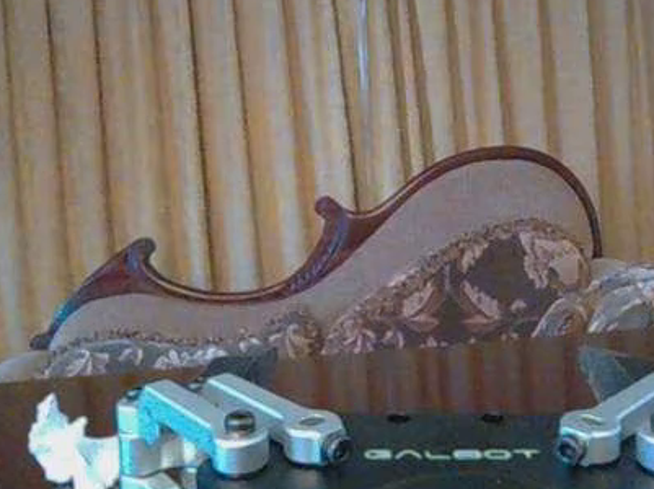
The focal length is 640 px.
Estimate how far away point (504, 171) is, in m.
1.879
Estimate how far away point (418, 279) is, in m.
1.648
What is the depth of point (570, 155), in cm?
245.4
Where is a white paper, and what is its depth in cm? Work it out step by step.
Position in the image: (74, 458)
Endpoints: (51, 480), (84, 432)
Apparent span = √((84 − 51)² + (480 − 432)²) = 58 px
Physical span ≈ 3.9 cm
Depth = focal length × physical span / apparent span = 640 × 3.9 / 58 = 43.0 cm
